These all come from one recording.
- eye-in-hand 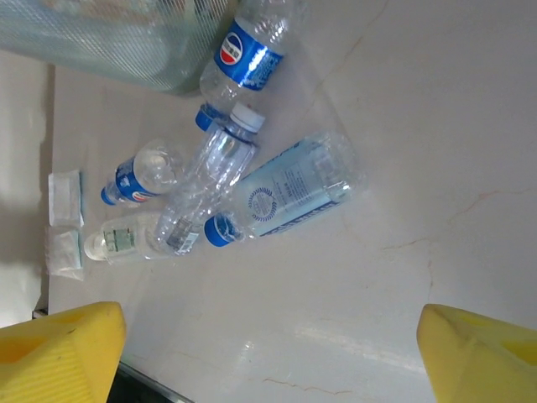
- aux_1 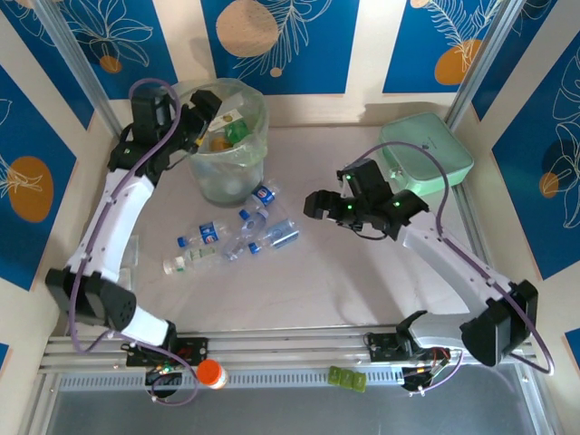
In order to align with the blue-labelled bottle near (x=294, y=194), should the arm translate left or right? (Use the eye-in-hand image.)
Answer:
right
